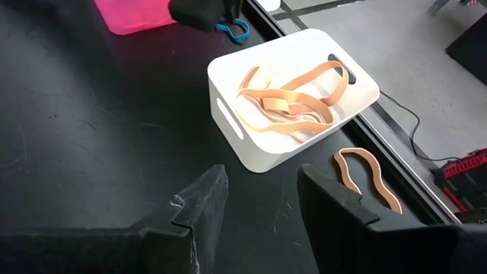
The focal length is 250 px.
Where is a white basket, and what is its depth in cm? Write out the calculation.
Position in the image: (290, 55)
Edge pixels: (220, 128), (346, 53)
Size in the image = √((346 - 220)² + (128 - 53)²) = 147 px
Real size ≈ 20.5 cm
Distance = focal length × real size / size in the image = 250 × 20.5 / 147 = 34.9 cm
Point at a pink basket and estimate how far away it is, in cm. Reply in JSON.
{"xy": [132, 16], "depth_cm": 40.2}
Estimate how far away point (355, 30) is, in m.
2.009
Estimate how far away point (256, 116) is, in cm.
35.0
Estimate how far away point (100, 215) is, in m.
0.264
